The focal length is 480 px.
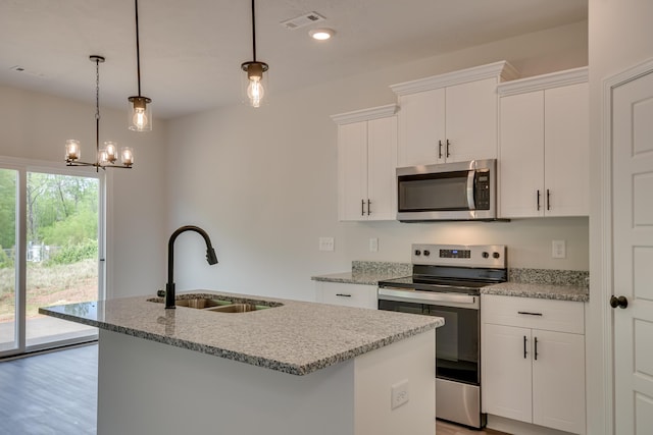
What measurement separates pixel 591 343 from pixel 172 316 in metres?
2.14

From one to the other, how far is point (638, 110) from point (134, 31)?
10.3 feet

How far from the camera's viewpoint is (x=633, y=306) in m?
2.29

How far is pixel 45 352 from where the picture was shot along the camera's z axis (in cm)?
490

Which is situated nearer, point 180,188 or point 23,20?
point 23,20

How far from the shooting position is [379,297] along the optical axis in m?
3.45

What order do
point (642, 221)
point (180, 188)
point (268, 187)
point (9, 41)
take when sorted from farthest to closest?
point (180, 188), point (268, 187), point (9, 41), point (642, 221)

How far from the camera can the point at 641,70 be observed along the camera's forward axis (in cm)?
223

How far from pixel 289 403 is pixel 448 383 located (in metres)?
1.83

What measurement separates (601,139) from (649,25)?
1.81 ft

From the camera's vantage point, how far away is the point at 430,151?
139 inches

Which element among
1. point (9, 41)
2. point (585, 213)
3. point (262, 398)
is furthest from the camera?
point (9, 41)

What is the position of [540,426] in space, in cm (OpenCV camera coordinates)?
(130, 127, 293)

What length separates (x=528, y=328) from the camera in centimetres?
286

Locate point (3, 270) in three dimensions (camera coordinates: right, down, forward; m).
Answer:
(-3.16, 0.52, 4.71)

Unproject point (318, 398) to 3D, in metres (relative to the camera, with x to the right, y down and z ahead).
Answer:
(-0.02, 0.59, 1.57)

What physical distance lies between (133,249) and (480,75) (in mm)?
4352

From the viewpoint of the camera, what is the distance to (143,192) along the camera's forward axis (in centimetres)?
585

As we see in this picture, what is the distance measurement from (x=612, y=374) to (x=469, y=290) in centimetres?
89

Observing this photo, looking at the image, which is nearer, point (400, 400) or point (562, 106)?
point (400, 400)

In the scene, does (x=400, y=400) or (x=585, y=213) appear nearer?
(x=400, y=400)

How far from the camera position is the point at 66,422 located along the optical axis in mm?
3176

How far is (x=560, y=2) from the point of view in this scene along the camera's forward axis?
9.72 ft
